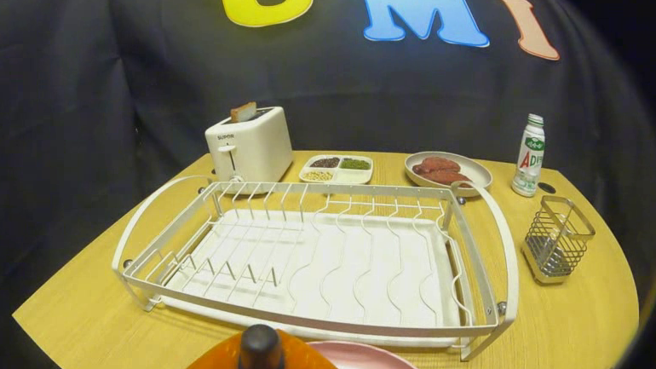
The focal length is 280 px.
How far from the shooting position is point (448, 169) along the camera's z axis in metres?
0.609

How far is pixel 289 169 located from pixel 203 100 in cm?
40.9

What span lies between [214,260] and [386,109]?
24.35 inches

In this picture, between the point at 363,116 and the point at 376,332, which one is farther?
the point at 363,116

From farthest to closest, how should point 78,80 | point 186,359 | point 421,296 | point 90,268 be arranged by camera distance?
point 78,80 > point 90,268 > point 421,296 > point 186,359

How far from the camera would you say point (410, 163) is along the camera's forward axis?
0.641 m

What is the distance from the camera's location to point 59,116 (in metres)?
0.547

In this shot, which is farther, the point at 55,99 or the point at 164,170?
the point at 164,170

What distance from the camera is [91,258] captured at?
35.8 centimetres

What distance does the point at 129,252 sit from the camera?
1.211ft

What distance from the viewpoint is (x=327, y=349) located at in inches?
7.71

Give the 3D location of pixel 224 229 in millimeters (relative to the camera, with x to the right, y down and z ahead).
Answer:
(-165, 82, 420)

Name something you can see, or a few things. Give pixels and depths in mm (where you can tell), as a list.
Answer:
- wooden table [101,334]: 205 mm
- white bottle [529,155]
- spoon [261,344]
- white toaster [248,147]: 497 mm
- wire basket [557,240]
- white wire dish rack [513,269]

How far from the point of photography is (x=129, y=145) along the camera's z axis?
2.676 ft

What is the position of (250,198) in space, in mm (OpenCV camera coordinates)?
(-153, 32, 540)

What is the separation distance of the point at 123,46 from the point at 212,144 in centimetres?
75.4

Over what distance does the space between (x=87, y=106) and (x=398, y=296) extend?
1.040 m

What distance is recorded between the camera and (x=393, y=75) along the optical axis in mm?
696
